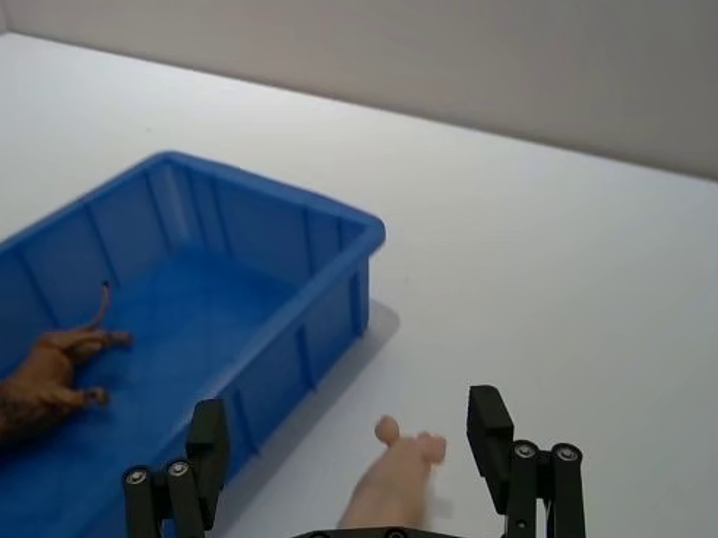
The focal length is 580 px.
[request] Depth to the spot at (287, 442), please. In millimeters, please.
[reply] 291mm
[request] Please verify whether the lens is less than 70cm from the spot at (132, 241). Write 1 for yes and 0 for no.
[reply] 1
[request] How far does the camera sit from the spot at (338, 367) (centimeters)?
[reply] 32.8cm
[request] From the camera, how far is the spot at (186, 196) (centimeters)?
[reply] 38.8cm
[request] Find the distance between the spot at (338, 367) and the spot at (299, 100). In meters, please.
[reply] 0.355m
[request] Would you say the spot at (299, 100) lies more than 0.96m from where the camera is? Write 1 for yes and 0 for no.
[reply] 0
